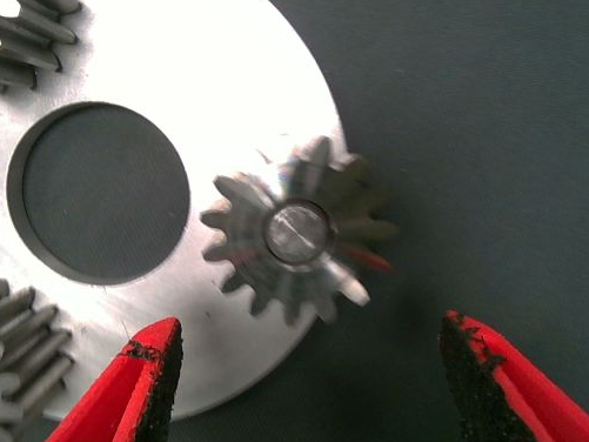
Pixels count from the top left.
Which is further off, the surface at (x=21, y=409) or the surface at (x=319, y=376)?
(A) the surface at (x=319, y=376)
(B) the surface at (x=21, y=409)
A
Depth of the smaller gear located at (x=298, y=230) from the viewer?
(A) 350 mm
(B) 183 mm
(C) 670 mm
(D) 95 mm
D
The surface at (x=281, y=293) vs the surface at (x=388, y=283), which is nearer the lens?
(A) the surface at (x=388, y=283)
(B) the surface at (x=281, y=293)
B
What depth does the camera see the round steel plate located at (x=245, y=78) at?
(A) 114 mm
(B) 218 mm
A
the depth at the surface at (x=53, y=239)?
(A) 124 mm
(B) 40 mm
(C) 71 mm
A
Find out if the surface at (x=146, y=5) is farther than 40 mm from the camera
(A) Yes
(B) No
A
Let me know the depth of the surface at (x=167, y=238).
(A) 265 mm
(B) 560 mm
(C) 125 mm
C
